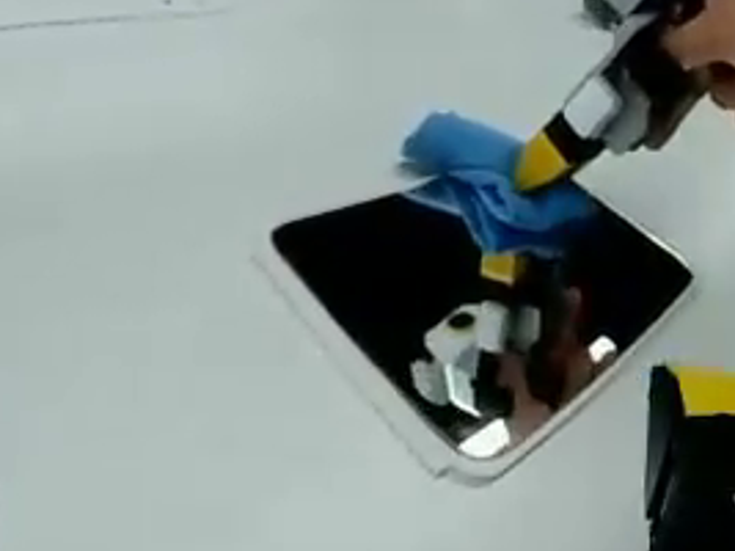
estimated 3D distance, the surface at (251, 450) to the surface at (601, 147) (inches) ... 10
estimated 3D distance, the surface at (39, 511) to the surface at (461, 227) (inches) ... 11
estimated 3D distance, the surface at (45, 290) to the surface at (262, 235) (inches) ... 5
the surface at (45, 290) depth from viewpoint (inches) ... 10
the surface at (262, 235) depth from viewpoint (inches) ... 12
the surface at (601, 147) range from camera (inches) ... 12
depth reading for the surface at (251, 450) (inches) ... 8
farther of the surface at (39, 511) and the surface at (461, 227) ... surface at (461, 227)
